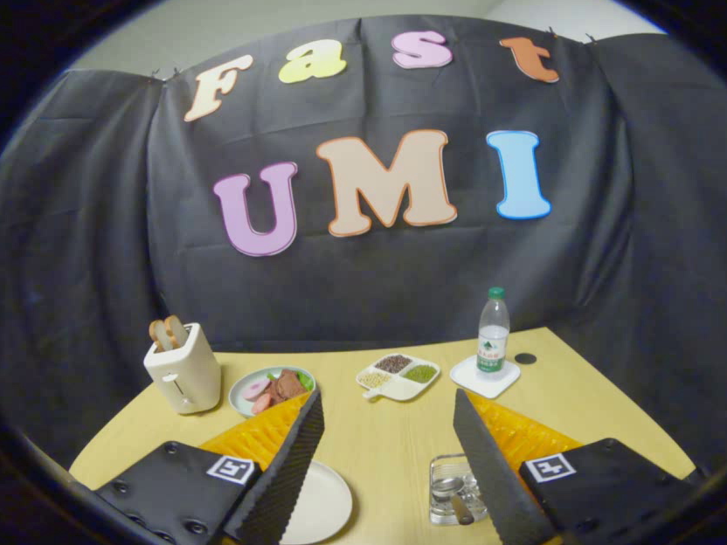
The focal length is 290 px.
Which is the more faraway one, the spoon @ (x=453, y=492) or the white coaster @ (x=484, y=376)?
the white coaster
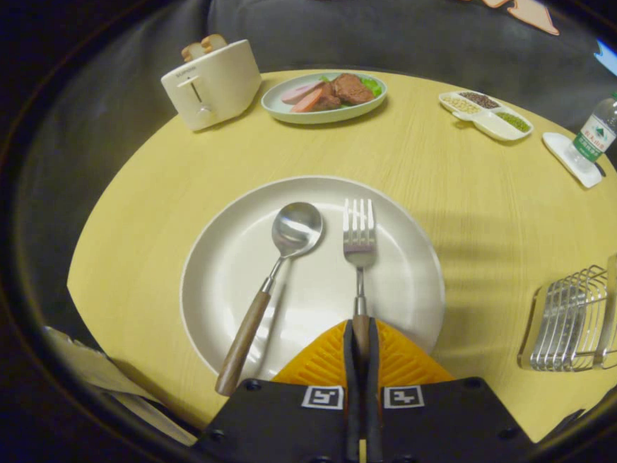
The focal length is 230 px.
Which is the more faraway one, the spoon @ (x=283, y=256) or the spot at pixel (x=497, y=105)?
the spot at pixel (x=497, y=105)
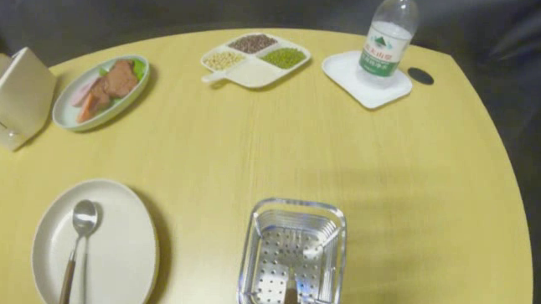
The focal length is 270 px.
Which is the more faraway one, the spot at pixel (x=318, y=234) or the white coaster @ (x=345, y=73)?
the white coaster @ (x=345, y=73)
